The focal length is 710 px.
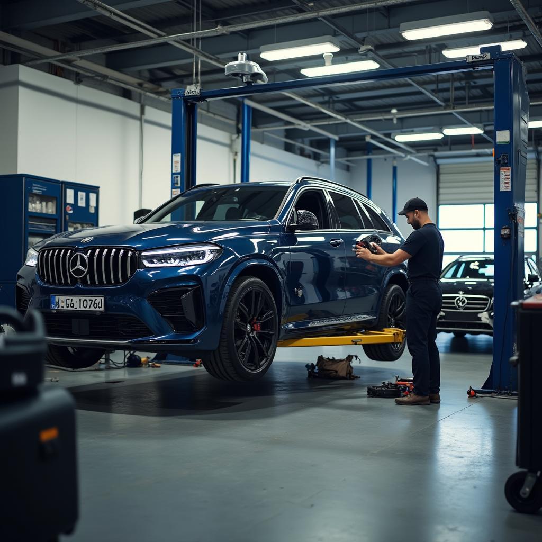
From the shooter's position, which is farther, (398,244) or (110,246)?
(398,244)

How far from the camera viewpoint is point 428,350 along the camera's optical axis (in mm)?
6168

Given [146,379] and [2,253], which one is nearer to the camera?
[146,379]

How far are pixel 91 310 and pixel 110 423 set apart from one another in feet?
2.73

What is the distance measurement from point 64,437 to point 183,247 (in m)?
3.18

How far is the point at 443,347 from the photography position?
11508 mm

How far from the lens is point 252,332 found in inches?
219

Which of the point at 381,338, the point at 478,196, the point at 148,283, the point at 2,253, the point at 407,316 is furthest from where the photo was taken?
the point at 478,196

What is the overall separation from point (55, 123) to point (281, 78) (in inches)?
239

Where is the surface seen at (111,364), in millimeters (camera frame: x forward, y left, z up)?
(8562, 1927, -1138)

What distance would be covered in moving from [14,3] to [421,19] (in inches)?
287

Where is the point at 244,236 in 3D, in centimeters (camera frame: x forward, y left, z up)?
(558, 21, 27)

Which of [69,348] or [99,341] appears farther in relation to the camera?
[69,348]

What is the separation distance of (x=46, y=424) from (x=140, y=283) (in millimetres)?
3085

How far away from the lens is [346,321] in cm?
693

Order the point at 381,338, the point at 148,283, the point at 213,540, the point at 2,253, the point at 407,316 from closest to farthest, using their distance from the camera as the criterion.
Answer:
the point at 213,540, the point at 148,283, the point at 407,316, the point at 381,338, the point at 2,253

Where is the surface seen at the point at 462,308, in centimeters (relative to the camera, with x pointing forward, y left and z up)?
(1050, -285, -55)

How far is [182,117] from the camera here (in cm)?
895

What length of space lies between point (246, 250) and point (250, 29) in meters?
9.47

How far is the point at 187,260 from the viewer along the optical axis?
5.18 meters

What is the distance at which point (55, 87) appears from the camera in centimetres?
1398

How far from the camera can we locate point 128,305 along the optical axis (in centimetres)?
507

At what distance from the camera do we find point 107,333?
206 inches
